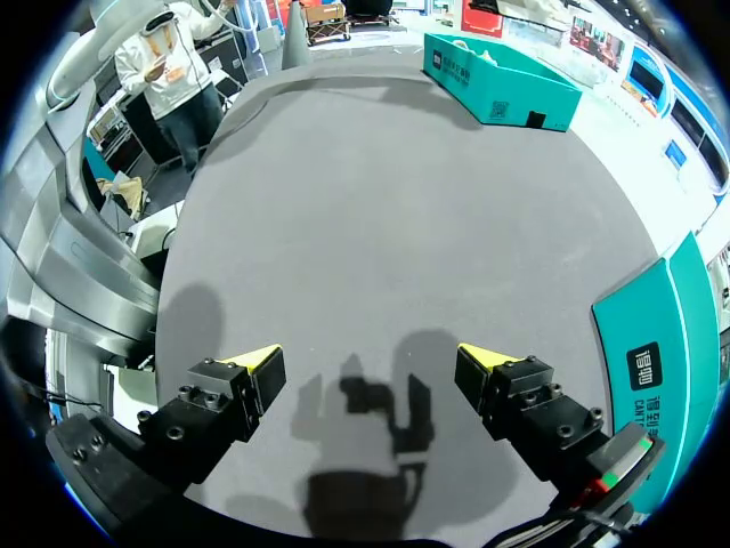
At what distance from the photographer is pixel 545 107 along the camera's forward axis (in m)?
0.352

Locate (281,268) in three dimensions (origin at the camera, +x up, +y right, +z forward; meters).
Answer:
(-0.008, -0.108, 0.280)

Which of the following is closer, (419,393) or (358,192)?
(419,393)

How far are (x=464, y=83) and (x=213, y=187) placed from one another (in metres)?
0.566

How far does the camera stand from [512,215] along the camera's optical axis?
29.5cm

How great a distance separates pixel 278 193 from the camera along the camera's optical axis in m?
0.341

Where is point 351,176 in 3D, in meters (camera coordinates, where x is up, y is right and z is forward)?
(0.128, -0.027, 0.345)

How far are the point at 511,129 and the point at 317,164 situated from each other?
16.25 inches

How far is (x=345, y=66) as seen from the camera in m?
0.626

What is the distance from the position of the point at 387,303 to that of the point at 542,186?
1.082 ft

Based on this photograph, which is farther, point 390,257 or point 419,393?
point 390,257

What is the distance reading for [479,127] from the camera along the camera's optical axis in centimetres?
40.0

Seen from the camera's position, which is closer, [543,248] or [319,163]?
[543,248]

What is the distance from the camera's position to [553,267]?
0.832 ft

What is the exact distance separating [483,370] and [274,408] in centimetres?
21.8

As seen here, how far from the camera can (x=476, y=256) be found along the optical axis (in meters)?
0.270

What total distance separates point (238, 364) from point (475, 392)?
96 mm

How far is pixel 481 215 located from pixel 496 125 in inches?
11.13

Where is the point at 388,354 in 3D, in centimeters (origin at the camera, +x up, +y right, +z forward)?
(-9.1, 1.8, 22.8)

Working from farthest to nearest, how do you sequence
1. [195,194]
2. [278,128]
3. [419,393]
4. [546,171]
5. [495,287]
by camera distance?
[278,128]
[195,194]
[546,171]
[495,287]
[419,393]

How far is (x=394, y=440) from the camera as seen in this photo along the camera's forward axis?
0.610ft

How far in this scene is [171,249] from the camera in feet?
1.021

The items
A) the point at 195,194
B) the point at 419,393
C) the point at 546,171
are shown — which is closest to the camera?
the point at 419,393
